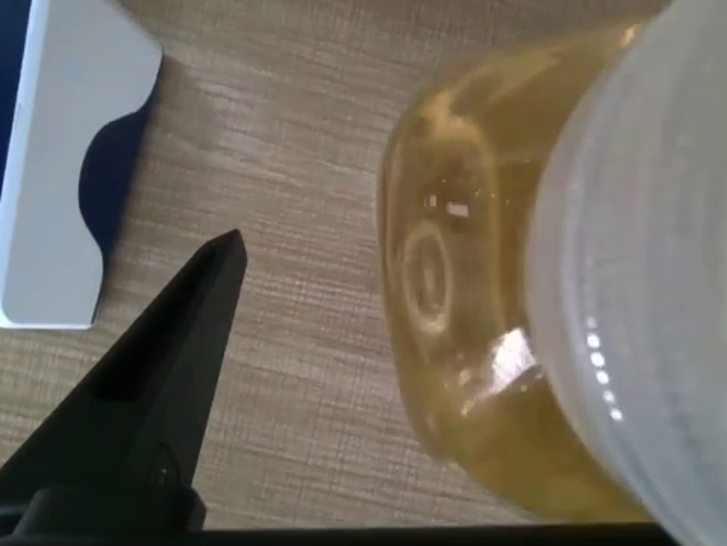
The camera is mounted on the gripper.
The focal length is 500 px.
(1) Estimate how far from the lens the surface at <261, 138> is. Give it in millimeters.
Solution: 163
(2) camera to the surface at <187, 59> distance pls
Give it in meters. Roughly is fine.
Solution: 0.17
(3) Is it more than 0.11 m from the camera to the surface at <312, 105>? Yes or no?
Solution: yes
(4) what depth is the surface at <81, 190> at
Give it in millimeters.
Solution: 150
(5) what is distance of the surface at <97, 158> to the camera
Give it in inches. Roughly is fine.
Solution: 6
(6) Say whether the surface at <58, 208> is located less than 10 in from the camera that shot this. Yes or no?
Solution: yes
